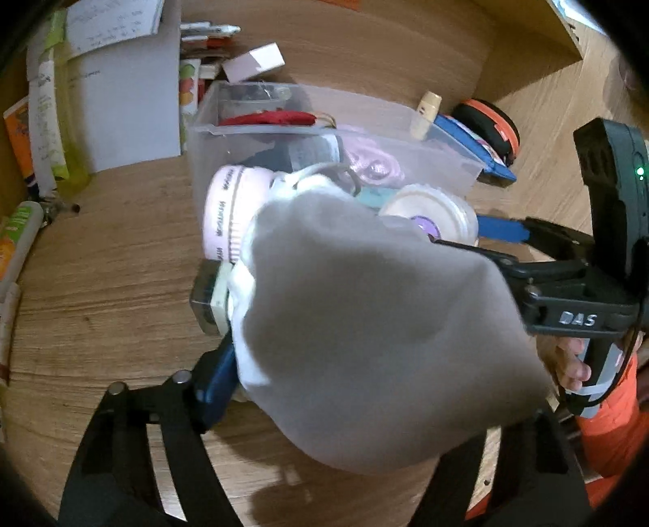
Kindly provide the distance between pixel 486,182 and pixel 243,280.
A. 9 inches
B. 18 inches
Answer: B.
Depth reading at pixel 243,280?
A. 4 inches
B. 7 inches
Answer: A.
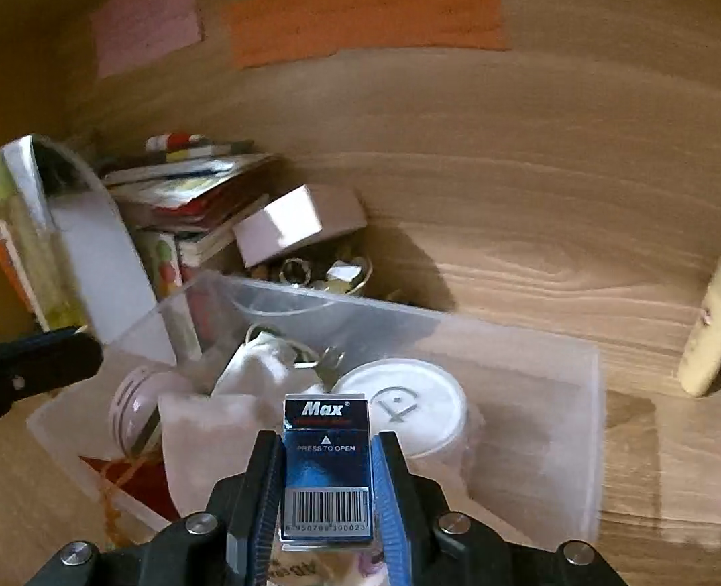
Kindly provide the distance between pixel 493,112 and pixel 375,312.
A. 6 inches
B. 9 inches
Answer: A.
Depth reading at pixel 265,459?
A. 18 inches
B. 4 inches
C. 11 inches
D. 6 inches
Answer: B.
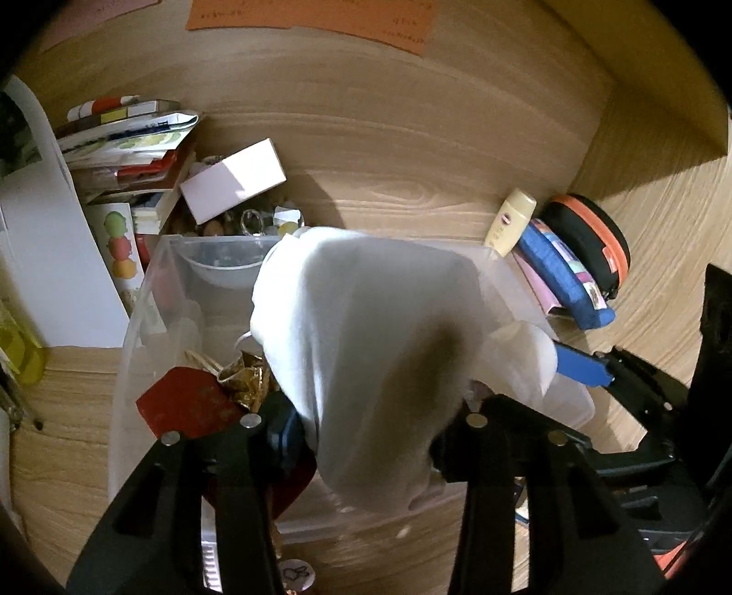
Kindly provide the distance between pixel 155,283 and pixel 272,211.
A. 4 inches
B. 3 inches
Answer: A.
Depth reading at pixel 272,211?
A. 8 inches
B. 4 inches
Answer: A.
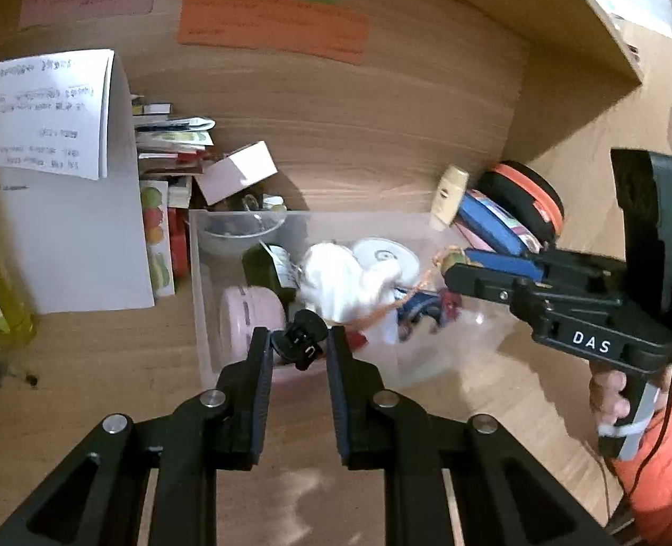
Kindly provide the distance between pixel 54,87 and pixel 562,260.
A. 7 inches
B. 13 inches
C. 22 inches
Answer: B.
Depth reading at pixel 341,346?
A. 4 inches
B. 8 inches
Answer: A.
